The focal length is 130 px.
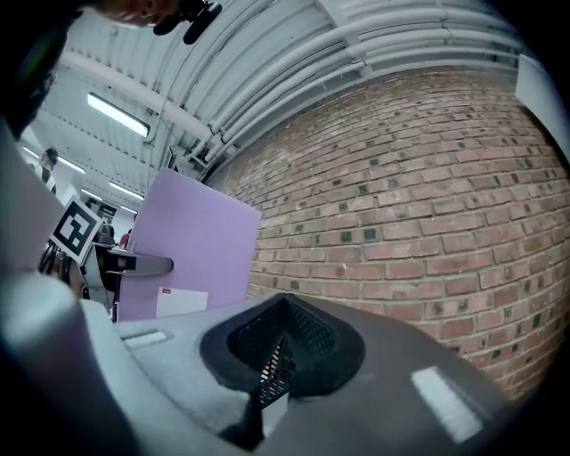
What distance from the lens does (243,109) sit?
1.048m

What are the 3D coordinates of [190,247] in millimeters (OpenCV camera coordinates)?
(-173, 36, 212)

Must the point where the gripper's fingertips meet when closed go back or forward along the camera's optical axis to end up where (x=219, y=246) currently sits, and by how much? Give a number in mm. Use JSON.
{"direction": "forward", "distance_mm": 147}

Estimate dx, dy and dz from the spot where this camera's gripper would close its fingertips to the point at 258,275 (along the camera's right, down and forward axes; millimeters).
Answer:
(-127, 186, 526)

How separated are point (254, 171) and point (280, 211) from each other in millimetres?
578

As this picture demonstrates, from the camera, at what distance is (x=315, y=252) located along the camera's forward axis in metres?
0.499

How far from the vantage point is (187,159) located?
1.684m

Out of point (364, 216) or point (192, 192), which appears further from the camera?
point (364, 216)

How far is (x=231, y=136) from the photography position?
4.195ft

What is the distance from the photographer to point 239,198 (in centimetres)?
104.7

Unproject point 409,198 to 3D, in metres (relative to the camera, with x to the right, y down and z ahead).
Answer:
(0.409, -0.096, 0.349)

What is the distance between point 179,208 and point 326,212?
483 mm

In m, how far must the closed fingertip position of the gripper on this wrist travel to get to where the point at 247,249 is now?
0.213

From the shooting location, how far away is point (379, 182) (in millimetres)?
429

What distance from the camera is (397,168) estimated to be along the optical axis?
15.62 inches

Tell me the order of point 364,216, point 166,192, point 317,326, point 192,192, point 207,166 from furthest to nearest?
point 207,166 > point 364,216 > point 192,192 > point 166,192 > point 317,326

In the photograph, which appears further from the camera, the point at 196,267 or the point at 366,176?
the point at 366,176

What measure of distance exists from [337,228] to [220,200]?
0.398 m

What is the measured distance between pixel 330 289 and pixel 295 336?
382 mm

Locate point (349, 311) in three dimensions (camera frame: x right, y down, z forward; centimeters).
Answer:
(4.4, 5.9, 8.0)

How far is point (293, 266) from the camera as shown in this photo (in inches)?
21.08

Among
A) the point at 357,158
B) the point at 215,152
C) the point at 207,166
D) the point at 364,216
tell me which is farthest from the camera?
the point at 207,166

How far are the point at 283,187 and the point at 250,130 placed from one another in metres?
1.365

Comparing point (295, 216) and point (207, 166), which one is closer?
point (295, 216)

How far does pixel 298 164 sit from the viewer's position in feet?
2.435

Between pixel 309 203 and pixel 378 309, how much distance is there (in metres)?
0.478

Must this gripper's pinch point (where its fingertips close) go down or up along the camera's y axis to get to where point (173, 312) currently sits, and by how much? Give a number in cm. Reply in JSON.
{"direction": "down", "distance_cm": 9.7}
